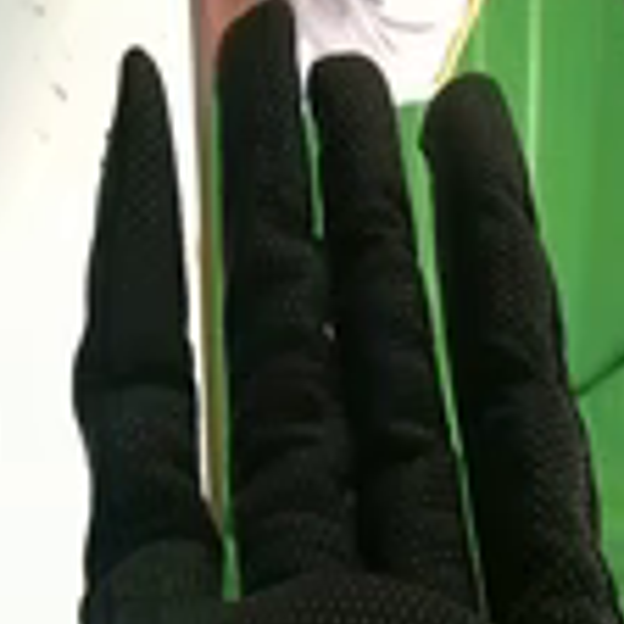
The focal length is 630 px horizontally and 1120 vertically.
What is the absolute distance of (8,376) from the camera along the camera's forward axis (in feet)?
0.787

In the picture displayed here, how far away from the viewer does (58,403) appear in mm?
276

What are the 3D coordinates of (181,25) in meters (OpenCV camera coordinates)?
(-0.093, -0.115, 0.458)

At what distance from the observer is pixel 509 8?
1.623 meters

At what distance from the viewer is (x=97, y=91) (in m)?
0.319

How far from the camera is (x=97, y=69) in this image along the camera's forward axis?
319 mm

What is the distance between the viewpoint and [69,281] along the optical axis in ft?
0.941

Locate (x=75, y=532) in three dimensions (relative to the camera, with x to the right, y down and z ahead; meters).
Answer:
(-0.106, 0.056, 0.290)

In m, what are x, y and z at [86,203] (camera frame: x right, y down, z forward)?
(-0.106, -0.029, 0.305)

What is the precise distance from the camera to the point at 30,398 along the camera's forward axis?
255mm

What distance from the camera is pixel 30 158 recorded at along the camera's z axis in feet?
0.843

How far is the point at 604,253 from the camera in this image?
1.631m
